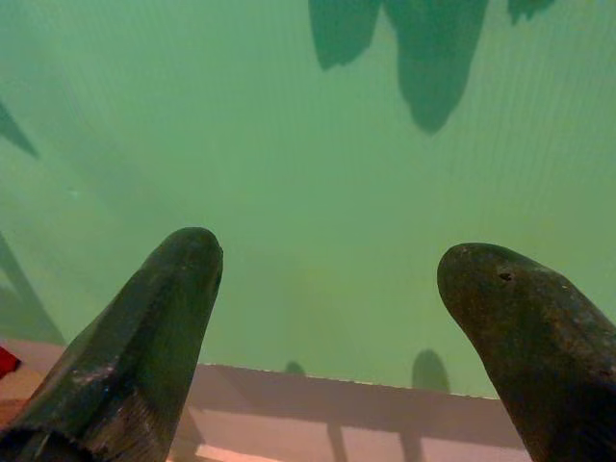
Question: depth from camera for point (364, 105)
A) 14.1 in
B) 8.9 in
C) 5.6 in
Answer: C

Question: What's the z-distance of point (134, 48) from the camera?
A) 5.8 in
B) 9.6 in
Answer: A

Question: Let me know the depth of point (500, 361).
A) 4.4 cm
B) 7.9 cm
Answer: B

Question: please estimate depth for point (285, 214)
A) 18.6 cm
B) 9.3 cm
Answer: A

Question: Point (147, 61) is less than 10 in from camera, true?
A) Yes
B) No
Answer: A

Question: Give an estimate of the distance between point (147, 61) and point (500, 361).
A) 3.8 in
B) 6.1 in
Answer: B

